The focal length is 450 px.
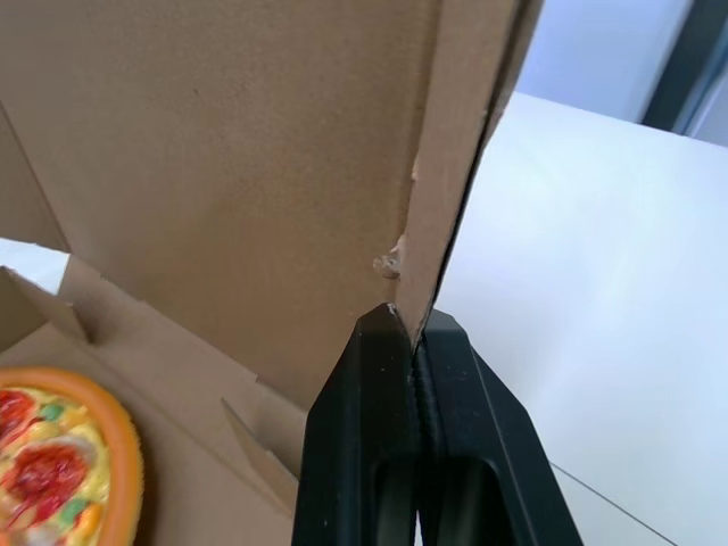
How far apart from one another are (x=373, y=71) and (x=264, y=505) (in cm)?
18.6

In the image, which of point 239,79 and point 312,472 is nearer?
point 312,472

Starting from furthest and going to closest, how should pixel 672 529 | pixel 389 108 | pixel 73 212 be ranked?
pixel 73 212, pixel 672 529, pixel 389 108

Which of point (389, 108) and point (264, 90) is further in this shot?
point (264, 90)

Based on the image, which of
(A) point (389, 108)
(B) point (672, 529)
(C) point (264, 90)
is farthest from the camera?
(B) point (672, 529)

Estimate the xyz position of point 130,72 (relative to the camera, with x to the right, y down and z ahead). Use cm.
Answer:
(-7.5, -6.4, 14.0)

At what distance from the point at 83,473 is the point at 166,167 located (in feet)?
0.464

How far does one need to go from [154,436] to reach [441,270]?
20.4cm

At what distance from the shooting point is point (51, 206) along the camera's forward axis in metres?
0.251

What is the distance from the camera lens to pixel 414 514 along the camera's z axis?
0.061 m

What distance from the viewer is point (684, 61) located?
0.610m

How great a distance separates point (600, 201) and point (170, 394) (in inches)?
13.71

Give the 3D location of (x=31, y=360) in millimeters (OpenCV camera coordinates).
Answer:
(-190, 49, 250)

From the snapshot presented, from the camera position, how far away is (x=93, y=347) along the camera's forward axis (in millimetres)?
251

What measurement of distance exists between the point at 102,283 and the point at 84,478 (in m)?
0.124

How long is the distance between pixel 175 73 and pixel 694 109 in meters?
0.755

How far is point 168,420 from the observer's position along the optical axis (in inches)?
8.71

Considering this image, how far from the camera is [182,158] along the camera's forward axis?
0.149 meters

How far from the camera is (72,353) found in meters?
0.252

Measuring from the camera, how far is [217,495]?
0.200 metres

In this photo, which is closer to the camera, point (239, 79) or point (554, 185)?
point (239, 79)

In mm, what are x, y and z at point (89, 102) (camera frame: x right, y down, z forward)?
(-103, -63, 163)

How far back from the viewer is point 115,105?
0.508 ft
